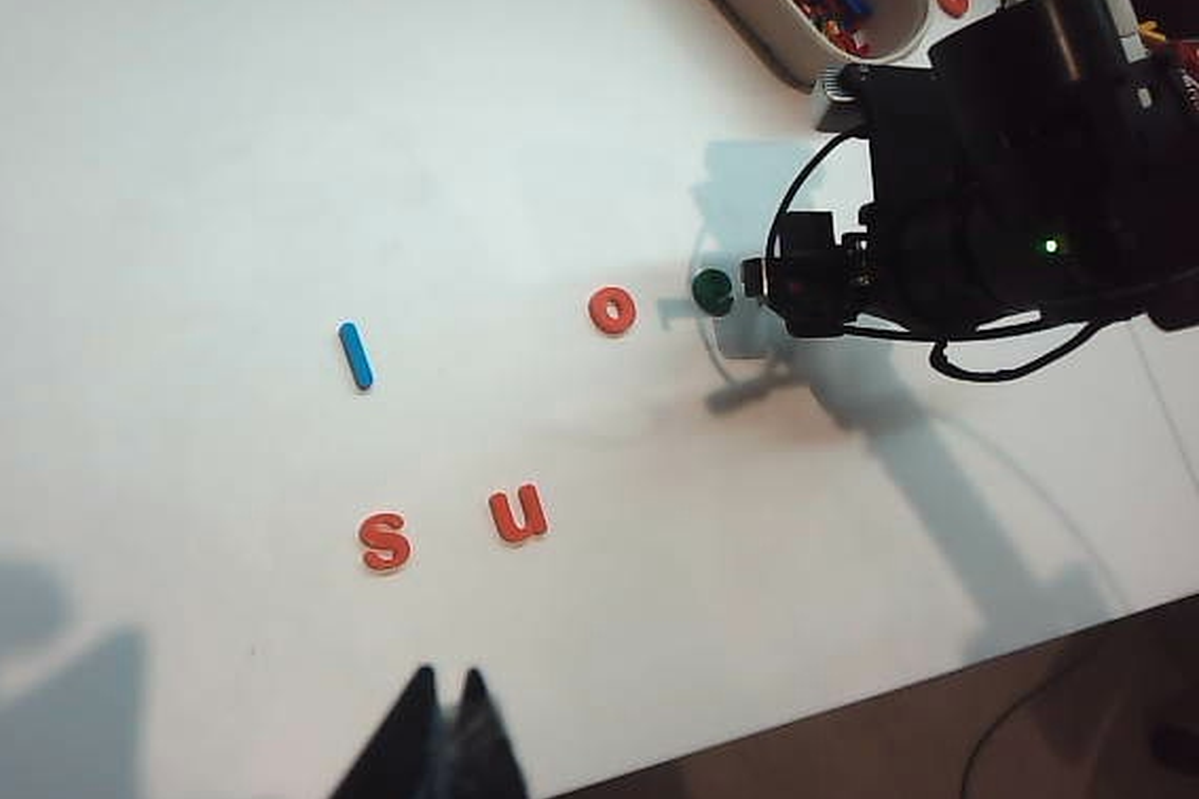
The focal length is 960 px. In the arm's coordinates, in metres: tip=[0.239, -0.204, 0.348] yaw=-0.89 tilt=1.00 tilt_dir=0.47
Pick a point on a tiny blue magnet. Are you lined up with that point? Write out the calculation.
Tiny blue magnet: pixel (349, 339)
Where the gripper would land if it went straight down: (241, 772)
Error right in the image ~ 0.018 m
Error up in the image ~ 0.178 m
Image right, in the arm's axes = (cos(yaw), sin(yaw)) = (cos(-0.89), sin(-0.89)) = (0.629, -0.777)
Image up, in the arm's axes = (-sin(yaw), cos(yaw)) = (0.777, 0.629)
Move = error right * image right + error up * image up = 0.018 * (0.629, -0.777) + 0.178 * (0.777, 0.629) = (0.150, 0.098) m
Goal = tip + move = (0.239, -0.204) + (0.150, 0.098) = (0.389, -0.106) m
Distance to move = sqrt(0.150**2 + 0.098**2) = 0.179 m
Lined up (within 0.02 m)? 0.179 >= 0.02, so no
